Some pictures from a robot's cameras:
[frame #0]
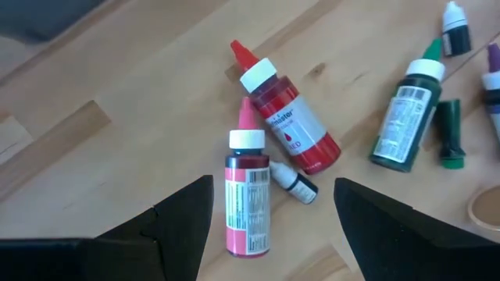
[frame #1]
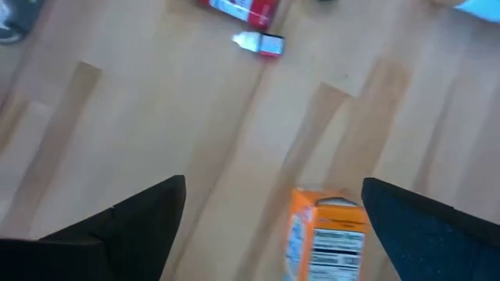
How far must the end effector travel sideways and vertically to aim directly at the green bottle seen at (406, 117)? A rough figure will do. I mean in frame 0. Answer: For a straight-on approach to the green bottle seen at (406, 117), shift the end effector 115 mm to the right and 5 mm up.
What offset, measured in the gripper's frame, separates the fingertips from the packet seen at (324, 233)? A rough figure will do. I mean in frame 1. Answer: Using the gripper's own axes, the move from the fingertips to the packet seen at (324, 233) is 40 mm to the right, 63 mm down and 46 mm forward.
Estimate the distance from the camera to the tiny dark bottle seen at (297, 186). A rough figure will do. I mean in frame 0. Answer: The camera depth at the tiny dark bottle seen at (297, 186) is 204 mm.
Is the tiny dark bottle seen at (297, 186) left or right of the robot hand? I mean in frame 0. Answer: Measured against the claw, the tiny dark bottle seen at (297, 186) lies right.
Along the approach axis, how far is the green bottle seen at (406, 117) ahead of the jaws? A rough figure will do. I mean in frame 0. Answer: Counting only the direction the gripper points, the green bottle seen at (406, 117) is ahead of the jaw tips by 103 mm.
